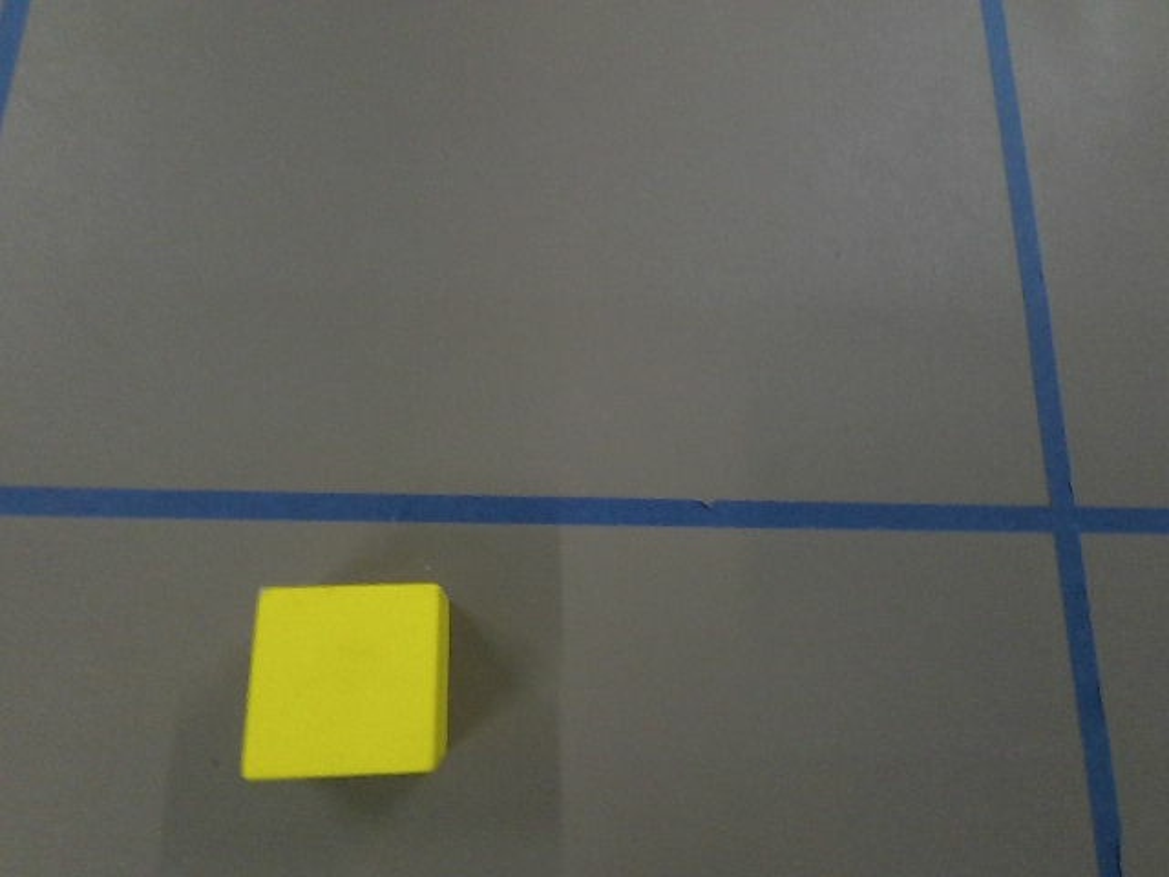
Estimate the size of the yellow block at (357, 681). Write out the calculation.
Real size ≈ 5.2 cm
Edges: (251, 681), (446, 681)
Apparent size = 446 - 251 = 195 px
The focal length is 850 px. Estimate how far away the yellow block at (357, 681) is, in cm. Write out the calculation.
Distance = focal length × real size / apparent size = 850 × 5.2 / 195 = 22.7 cm
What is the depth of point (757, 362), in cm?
31.7
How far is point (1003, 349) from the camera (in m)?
0.327
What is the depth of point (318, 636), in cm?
23.3
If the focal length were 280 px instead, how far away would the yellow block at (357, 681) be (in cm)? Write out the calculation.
Distance = focal length × real size / apparent size = 280 × 5.2 / 195 = 7.5 cm
